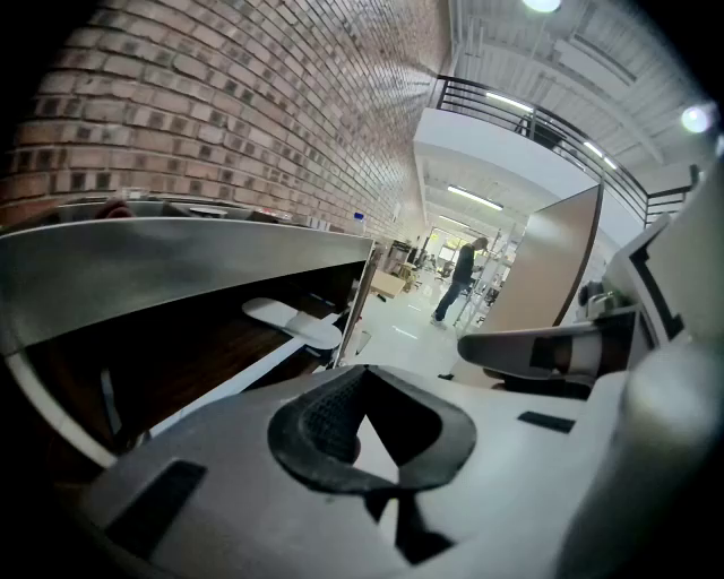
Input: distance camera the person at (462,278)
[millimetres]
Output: ~2514 millimetres.
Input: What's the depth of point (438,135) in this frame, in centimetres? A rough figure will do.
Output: ~172 centimetres.
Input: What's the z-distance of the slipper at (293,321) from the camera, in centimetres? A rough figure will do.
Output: ~48 centimetres.
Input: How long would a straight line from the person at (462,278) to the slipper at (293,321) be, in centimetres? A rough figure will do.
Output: ~272 centimetres.
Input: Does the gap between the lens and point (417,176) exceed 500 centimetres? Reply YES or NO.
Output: NO.
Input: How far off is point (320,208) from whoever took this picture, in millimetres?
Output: ~1009 millimetres.
